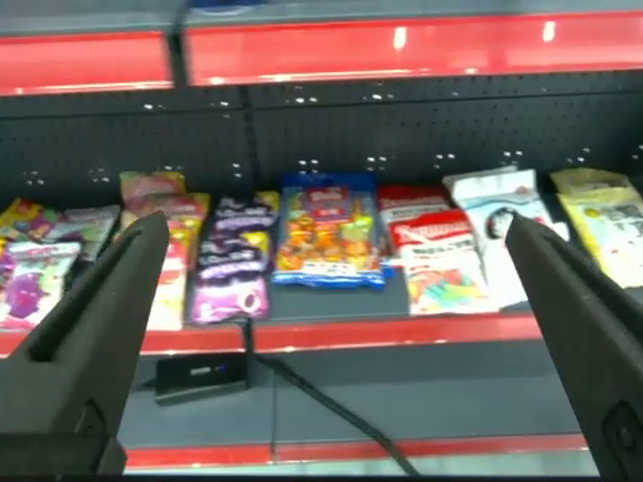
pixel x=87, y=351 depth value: 7.7 centimeters
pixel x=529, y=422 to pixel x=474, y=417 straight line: 11.1 centimeters
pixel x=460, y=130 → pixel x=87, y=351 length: 74.8 centimeters
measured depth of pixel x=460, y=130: 74.4 centimeters
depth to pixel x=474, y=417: 91.8 centimeters
